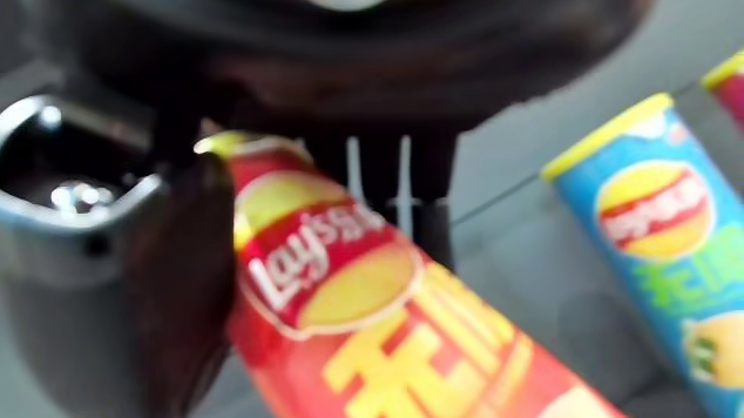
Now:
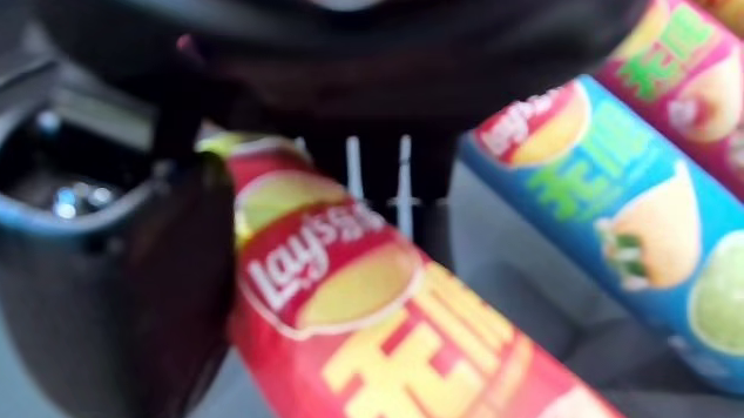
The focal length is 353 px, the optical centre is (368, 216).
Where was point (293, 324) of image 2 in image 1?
moved
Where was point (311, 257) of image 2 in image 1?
moved
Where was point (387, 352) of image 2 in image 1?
moved
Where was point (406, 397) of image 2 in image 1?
moved
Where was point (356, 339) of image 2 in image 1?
moved
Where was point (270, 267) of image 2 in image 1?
moved
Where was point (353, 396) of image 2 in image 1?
moved
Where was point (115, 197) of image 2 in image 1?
on the gripper
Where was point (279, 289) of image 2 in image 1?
moved
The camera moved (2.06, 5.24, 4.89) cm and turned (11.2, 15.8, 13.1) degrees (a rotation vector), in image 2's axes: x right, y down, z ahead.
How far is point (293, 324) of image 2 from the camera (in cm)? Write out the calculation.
Same point in image 1: it moved, so can't triangulate
Estimated depth ≈ 7.3 cm
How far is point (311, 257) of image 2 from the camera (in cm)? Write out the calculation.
Same point in image 1: it moved, so can't triangulate
Estimated depth ≈ 7.7 cm
